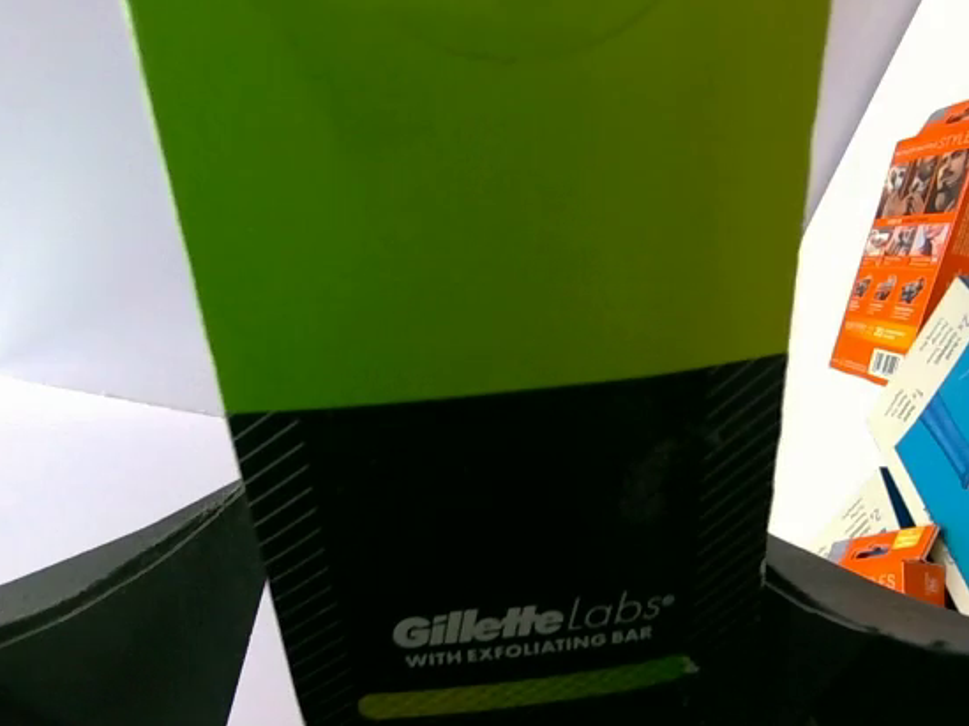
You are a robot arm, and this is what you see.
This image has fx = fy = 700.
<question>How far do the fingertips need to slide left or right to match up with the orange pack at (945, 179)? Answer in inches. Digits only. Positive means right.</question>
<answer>11.5</answer>
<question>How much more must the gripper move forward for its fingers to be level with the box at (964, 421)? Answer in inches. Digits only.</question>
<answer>5.9</answer>
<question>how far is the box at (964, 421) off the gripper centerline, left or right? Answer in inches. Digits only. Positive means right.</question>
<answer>10.2</answer>
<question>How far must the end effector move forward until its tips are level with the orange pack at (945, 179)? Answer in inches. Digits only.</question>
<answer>12.3</answer>
